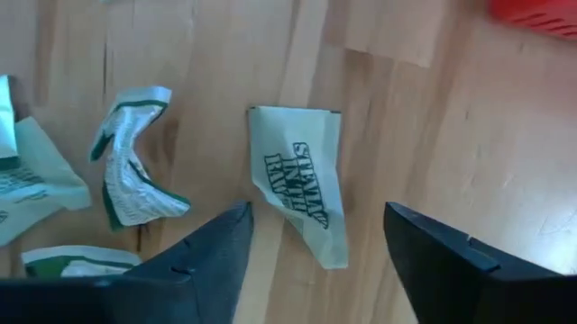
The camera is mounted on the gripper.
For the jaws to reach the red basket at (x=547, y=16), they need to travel eight centimetres to the right, seven centimetres up and two centimetres forward.
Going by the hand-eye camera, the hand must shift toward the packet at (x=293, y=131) up.
